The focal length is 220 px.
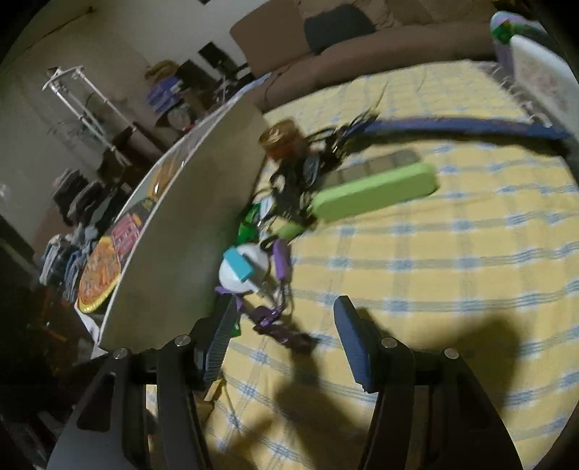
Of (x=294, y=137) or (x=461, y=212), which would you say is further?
(x=294, y=137)

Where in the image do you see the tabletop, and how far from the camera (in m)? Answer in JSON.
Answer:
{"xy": [452, 260], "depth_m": 0.115}

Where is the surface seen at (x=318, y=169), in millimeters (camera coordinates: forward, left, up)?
(216, -34, 72)

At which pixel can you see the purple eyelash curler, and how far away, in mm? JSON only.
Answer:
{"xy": [273, 316], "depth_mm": 162}

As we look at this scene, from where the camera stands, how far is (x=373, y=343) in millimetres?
72

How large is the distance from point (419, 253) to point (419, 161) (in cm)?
7.5

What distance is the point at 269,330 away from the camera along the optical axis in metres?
0.149

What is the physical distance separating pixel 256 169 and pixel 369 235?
0.193 meters

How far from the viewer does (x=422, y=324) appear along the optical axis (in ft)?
0.351

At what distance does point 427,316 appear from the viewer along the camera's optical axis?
4.25 inches

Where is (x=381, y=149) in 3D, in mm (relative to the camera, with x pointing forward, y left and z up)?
(204, -102, 95)

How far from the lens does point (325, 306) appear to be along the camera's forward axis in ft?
0.497

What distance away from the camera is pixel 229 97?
1.144 meters

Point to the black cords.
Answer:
[304,170]

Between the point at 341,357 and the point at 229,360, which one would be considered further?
the point at 229,360

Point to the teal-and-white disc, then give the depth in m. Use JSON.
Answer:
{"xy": [241, 271], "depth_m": 0.170}

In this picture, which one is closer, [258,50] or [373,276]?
[373,276]

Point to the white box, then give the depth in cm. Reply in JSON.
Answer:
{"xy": [188, 231], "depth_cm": 20.3}

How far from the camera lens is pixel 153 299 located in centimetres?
16.5

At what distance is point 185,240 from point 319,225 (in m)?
0.127

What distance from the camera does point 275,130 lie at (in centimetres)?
23.5

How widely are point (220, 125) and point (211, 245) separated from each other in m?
0.149
